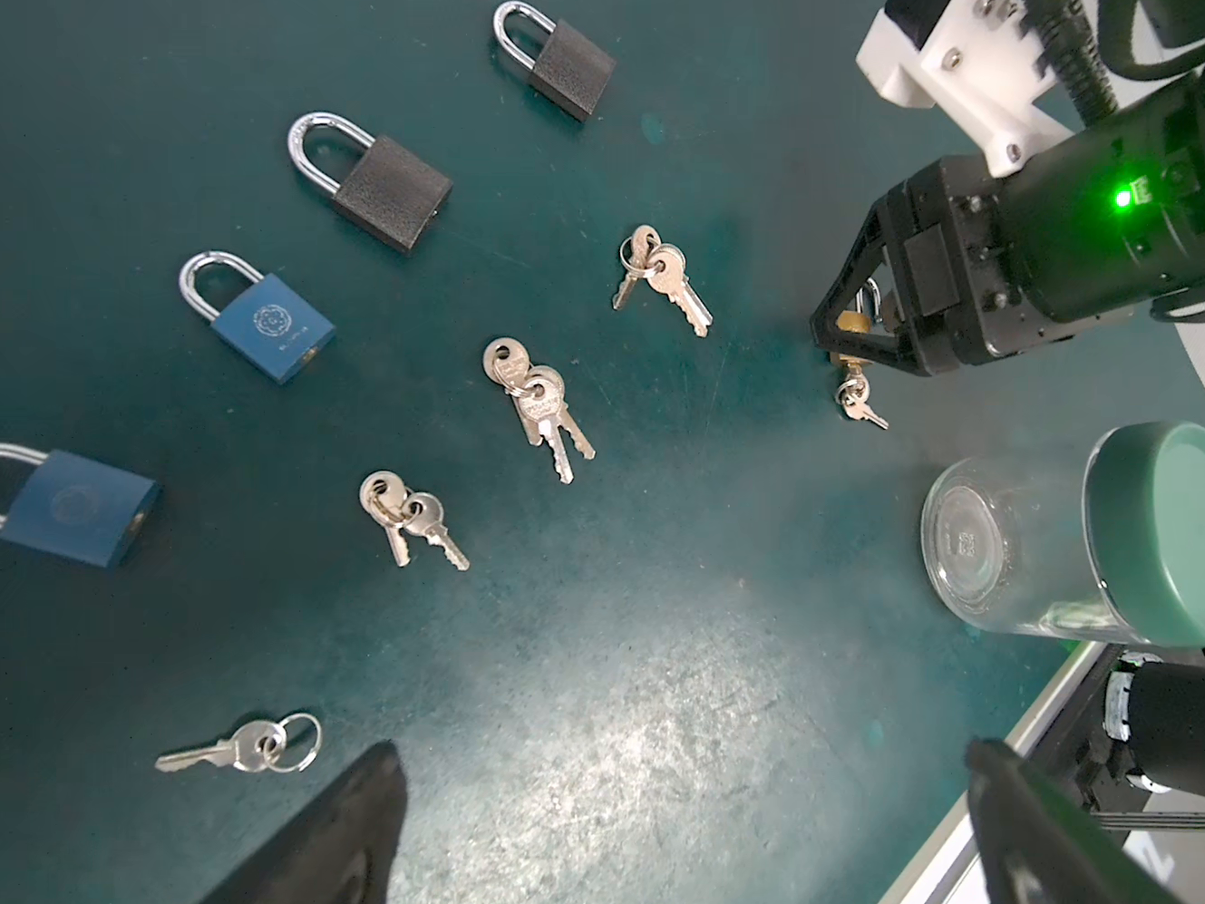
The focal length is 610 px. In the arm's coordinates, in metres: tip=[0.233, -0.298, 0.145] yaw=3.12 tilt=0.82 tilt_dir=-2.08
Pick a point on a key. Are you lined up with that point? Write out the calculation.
Key: pixel (425, 514)
Spot straight below the gripper: (500, 679)
Offset right in the image ≈ -0.029 m
Offset up in the image ≈ 0.052 m
Image right, in the arm's axes = (cos(yaw), sin(yaw)) = (cos(3.12), sin(3.12)) = (-1.000, 0.022)
Image up, in the arm's axes = (-sin(yaw), cos(yaw)) = (-0.022, -1.000)
Move = offset right * image right + offset up * image up = -0.029 * (-1.000, 0.022) + 0.052 * (-0.022, -1.000) = (0.028, -0.053) m
New position = tip + move = (0.233, -0.298) + (0.028, -0.053) = (0.261, -0.351) m
Length of the move = sqrt(0.028^2 + (-0.053)^2) = 0.060 m
Lined up (within 0.02 m)? 0.060 >= 0.02, so no
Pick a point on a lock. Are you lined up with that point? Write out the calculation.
Lock: pixel (267, 322)
Spot straight below the gripper: (500, 679)
Offset right in the image ≈ -0.080 m
Offset up in the image ≈ 0.106 m
Image right, in the arm's axes = (cos(yaw), sin(yaw)) = (cos(3.12), sin(3.12)) = (-1.000, 0.022)
Image up, in the arm's axes = (-sin(yaw), cos(yaw)) = (-0.022, -1.000)
Move = offset right * image right + offset up * image up = -0.080 * (-1.000, 0.022) + 0.106 * (-0.022, -1.000) = (0.078, -0.108) m
New position = tip + move = (0.233, -0.298) + (0.078, -0.108) = (0.311, -0.406) m
Length of the move = sqrt(0.078^2 + (-0.108)^2) = 0.133 m
Lined up (within 0.02 m)? 0.133 >= 0.02, so no
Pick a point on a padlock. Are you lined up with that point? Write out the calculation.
Padlock: pixel (81, 503)
Spot straight below the gripper: (500, 679)
Offset right in the image ≈ -0.116 m
Offset up in the image ≈ 0.051 m
Image right, in the arm's axes = (cos(yaw), sin(yaw)) = (cos(3.12), sin(3.12)) = (-1.000, 0.022)
Image up, in the arm's axes = (-sin(yaw), cos(yaw)) = (-0.022, -1.000)
Move = offset right * image right + offset up * image up = -0.116 * (-1.000, 0.022) + 0.051 * (-0.022, -1.000) = (0.115, -0.054) m
New position = tip + move = (0.233, -0.298) + (0.115, -0.054) = (0.348, -0.352) m
Length of the move = sqrt(0.115^2 + (-0.054)^2) = 0.127 m
Lined up (within 0.02 m)? 0.127 >= 0.02, so no
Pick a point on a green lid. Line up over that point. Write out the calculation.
Green lid: pixel (1175, 540)
Spot straight below the gripper: (500, 679)
Offset right in the image ≈ 0.214 m
Offset up in the image ≈ 0.043 m
Image right, in the arm's axes = (cos(yaw), sin(yaw)) = (cos(3.12), sin(3.12)) = (-1.000, 0.022)
Image up, in the arm's axes = (-sin(yaw), cos(yaw)) = (-0.022, -1.000)
Move = offset right * image right + offset up * image up = 0.214 * (-1.000, 0.022) + 0.043 * (-0.022, -1.000) = (-0.215, -0.038) m
New position = tip + move = (0.233, -0.298) + (-0.215, -0.038) = (0.018, -0.336) m
Length of the move = sqrt((-0.215)^2 + (-0.038)^2) = 0.218 m
Lined up already (within 0.02 m)? 0.218 >= 0.02, so no
